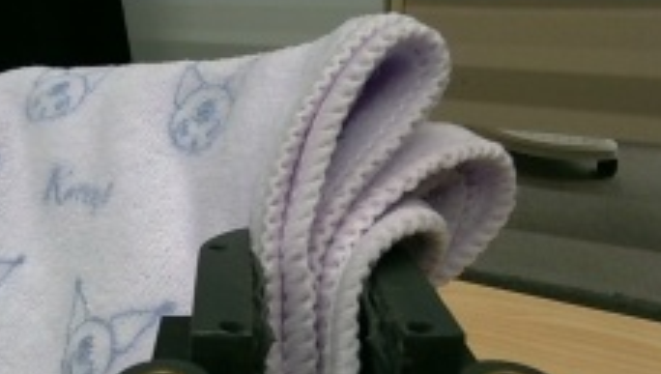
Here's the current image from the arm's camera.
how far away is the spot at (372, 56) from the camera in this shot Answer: 9.7 cm.
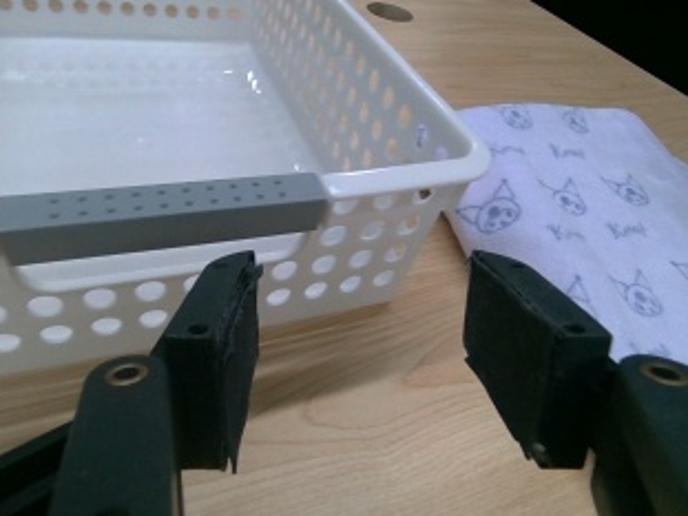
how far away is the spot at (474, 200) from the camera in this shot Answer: 24.0 cm.
